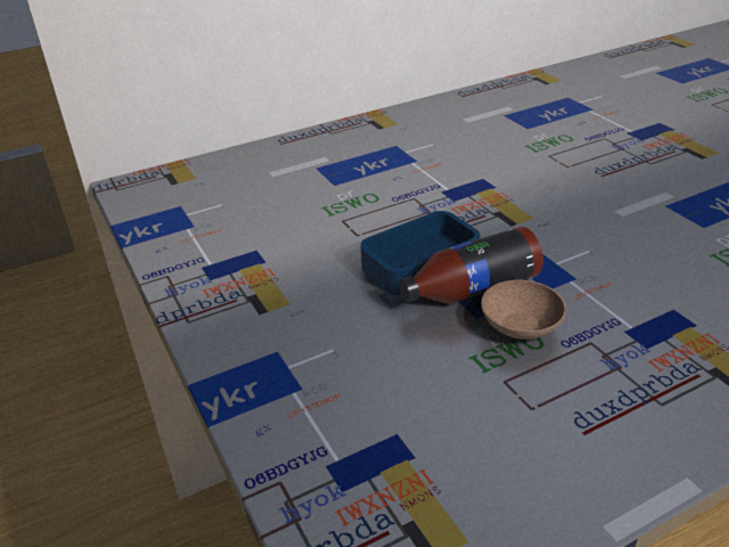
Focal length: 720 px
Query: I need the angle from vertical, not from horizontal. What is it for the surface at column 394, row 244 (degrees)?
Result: 1 deg
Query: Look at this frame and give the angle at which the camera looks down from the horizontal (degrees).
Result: 36 deg
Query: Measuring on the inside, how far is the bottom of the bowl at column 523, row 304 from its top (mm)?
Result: 31 millimetres
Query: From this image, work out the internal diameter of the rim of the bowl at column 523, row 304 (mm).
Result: 95 millimetres
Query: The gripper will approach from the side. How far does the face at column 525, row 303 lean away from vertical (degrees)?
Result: 50 deg
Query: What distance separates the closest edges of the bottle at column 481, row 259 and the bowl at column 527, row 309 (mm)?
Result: 6 millimetres
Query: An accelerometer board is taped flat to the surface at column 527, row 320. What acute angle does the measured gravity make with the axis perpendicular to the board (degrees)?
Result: 1 deg
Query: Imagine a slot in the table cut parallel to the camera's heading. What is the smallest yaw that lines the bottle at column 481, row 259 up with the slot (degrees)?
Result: 67 deg
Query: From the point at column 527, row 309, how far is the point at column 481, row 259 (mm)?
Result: 86 millimetres
